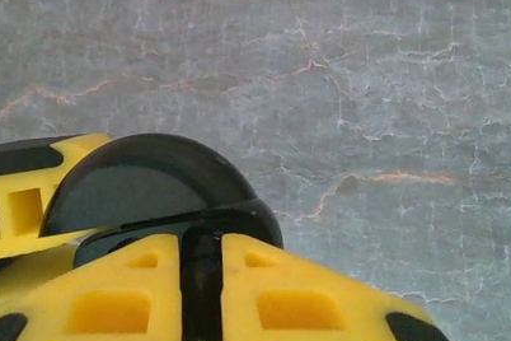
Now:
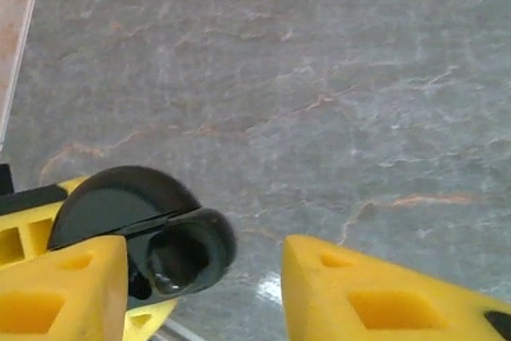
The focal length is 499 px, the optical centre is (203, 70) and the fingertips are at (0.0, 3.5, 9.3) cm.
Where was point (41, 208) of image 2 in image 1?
[26, 174]
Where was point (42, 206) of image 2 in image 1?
[28, 172]
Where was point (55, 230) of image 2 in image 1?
[54, 208]
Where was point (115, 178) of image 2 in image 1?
[141, 152]
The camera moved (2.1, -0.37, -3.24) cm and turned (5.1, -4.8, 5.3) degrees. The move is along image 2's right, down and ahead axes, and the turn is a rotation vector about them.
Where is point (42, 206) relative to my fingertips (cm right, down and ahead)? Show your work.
In image 1: (28, 172)
Lens distortion: small
Without the rotation = (28, 172) rotated by (-5.1, 4.8, -5.3) degrees = (82, 230)
Shift in x = 82 - 42 = 40 px
Pixels from centre = 82 - 203 = -121 px
Depth = (focal length · move right - pixels from centre · move ahead) / shift = (499 · 2.1 - (-121) · (-3.24)) / 40 = (1047.9 - 392.04) / 40 = 655.86 / 40 = 16.4 cm
Right of the camera = (x - centre x) · depth / focal length = (42 - 203) · 16.4 / 499 = -5.3 cm
Down from the camera = (y - centre y) · depth / focal length = (206 - 70) · 16.4 / 499 = 4.5 cm
Offset = (right, down, depth) - fingertips = (-5.3, 4.5, 16.4) - (0.0, 3.5, 9.3) = (-5.3, 1.0, 7.1) cm
Is that point where the fingertips would close? no
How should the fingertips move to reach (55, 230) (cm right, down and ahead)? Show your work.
In image 1: (54, 208)
Lens distortion: small
Without the rotation = (54, 208) rotated by (-5.1, 4.8, -5.3) degrees = (110, 265)
Shift in x = 110 - 55 = 55 px
Pixels from centre = 110 - 203 = -93 px
Depth = (focal length · move right - pixels from centre · move ahead) / shift = (499 · 2.1 - (-93) · (-3.24)) / 55 = (1047.9 - 301.32) / 55 = 746.58 / 55 = 13.6 cm
Right of the camera = (x - centre x) · depth / focal length = (55 - 203) · 13.6 / 499 = -4.0 cm
Down from the camera = (y - centre y) · depth / focal length = (230 - 70) · 13.6 / 499 = 4.4 cm
Offset = (right, down, depth) - fingertips = (-4.0, 4.4, 13.6) - (0.0, 3.5, 9.3) = (-4.0, 0.9, 4.3) cm
Is that point where the fingertips would close? no
